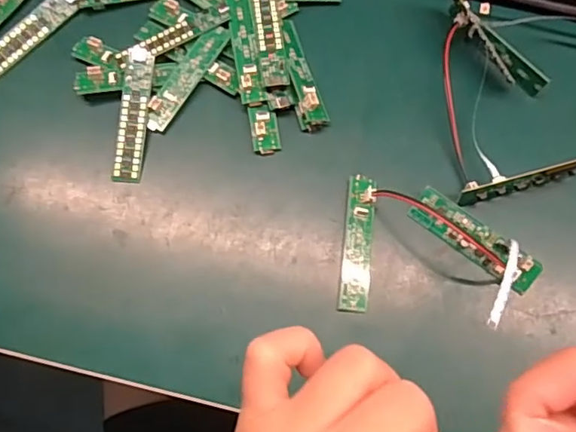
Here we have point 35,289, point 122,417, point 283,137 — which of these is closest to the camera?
point 35,289

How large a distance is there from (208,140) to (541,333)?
0.237m

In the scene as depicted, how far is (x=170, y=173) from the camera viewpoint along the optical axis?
0.346 meters

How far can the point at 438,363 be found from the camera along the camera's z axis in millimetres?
317

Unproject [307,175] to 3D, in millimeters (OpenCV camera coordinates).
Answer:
(13, -26, 348)

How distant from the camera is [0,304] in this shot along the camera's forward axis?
315 millimetres

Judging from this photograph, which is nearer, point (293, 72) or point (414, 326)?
point (414, 326)

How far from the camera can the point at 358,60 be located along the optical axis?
0.372 m

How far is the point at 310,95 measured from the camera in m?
0.346

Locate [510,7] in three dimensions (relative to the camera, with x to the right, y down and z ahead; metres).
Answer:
(0.159, -0.150, 0.385)

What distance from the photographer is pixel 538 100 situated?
1.193 ft

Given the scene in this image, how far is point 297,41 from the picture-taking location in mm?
373

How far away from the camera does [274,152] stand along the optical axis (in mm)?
350

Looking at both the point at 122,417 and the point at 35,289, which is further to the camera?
the point at 122,417

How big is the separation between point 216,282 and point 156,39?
6.66 inches

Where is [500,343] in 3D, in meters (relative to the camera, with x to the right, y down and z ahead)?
(0.125, 0.075, 0.317)

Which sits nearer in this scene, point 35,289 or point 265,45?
point 35,289

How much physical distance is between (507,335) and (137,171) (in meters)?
0.248

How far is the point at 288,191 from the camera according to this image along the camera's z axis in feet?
1.127

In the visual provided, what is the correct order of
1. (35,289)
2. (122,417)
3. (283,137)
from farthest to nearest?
(122,417) → (283,137) → (35,289)

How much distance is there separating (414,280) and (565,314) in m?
0.090

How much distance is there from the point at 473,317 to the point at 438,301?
2.2cm

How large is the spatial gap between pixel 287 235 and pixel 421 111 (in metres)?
0.122
